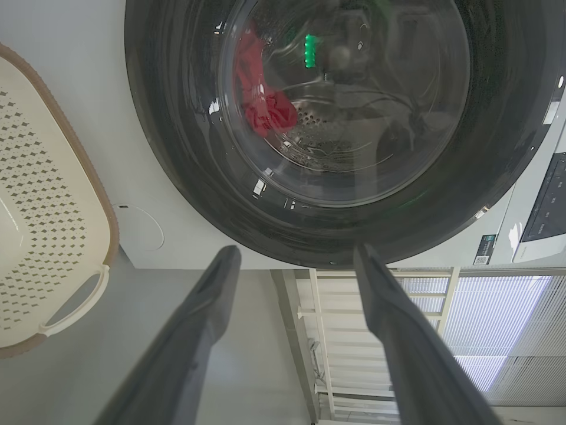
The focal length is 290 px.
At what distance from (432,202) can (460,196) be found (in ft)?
0.109

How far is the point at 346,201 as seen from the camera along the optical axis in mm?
414

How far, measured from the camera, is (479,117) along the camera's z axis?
30.6 cm

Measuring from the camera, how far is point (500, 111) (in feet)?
0.940

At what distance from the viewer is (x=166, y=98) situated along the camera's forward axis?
0.340 metres

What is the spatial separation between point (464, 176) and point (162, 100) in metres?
0.371

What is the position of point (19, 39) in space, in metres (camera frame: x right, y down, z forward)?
(-0.332, -0.217, 0.349)

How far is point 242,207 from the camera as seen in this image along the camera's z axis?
16.31 inches

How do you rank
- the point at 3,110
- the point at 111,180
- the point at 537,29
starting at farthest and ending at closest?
the point at 111,180, the point at 3,110, the point at 537,29

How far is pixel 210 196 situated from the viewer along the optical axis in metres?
0.400

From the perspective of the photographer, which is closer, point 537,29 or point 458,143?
point 537,29

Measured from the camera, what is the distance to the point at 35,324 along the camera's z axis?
0.987 ft

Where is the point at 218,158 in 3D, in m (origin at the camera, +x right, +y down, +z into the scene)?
(-0.089, -0.074, 0.397)

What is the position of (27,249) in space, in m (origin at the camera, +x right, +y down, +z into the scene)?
(-0.337, 0.049, 0.381)

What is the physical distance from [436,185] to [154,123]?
35.8 cm

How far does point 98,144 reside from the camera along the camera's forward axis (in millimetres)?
418

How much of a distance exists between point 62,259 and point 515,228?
63.1cm

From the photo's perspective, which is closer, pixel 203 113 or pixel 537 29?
pixel 537 29

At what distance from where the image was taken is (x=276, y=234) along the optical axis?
0.425 meters

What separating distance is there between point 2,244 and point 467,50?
0.609m

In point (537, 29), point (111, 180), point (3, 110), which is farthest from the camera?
point (111, 180)

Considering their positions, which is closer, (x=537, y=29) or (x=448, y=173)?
(x=537, y=29)

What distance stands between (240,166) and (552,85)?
360mm
